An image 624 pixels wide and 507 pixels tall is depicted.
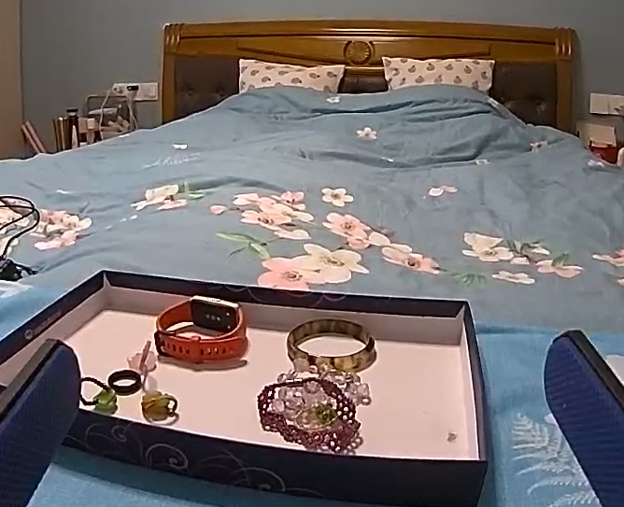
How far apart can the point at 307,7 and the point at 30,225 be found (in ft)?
5.734

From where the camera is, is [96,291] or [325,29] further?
[325,29]

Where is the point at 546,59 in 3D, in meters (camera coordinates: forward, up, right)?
(2.099, 0.768, 0.958)

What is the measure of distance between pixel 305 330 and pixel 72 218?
2.617 ft

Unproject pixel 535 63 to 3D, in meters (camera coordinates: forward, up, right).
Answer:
(2.094, 0.747, 0.906)

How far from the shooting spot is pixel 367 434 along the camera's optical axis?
0.317m

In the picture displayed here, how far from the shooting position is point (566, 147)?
1704 millimetres

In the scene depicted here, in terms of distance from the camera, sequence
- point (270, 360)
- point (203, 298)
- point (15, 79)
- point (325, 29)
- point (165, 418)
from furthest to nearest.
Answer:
point (15, 79), point (325, 29), point (203, 298), point (270, 360), point (165, 418)

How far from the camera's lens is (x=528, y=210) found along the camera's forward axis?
109.8 cm

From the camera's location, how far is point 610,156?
2121 millimetres

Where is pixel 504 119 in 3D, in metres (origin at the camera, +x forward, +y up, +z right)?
(1.914, 0.461, 0.686)

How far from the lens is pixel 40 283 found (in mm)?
662

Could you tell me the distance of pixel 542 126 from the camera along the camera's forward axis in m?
2.130

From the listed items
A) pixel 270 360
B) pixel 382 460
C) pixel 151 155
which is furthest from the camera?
pixel 151 155

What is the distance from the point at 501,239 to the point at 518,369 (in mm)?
617

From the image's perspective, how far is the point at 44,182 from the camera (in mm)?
1238

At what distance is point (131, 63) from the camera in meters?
2.593

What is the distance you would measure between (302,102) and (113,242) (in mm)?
1450

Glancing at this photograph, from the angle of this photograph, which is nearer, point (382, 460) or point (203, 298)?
point (382, 460)

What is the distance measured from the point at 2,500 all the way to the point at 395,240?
0.870 m

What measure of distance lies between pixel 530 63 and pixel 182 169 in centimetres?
157.6

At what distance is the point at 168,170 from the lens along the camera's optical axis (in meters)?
1.192

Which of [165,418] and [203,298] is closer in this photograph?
[165,418]
